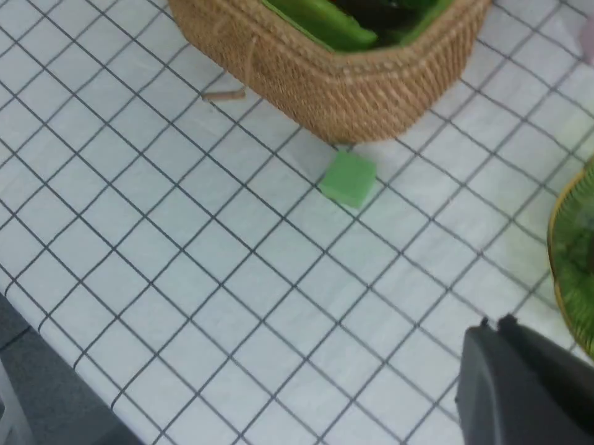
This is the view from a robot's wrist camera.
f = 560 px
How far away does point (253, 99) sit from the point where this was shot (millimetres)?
531 mm, roughly.
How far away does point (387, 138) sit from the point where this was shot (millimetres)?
505 mm, roughly.
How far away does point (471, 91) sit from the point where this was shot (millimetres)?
513 mm, roughly.
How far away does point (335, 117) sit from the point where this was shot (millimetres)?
446 mm, roughly.
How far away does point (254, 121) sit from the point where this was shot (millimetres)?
524 mm, roughly.
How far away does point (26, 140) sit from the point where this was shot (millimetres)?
545 mm, roughly.
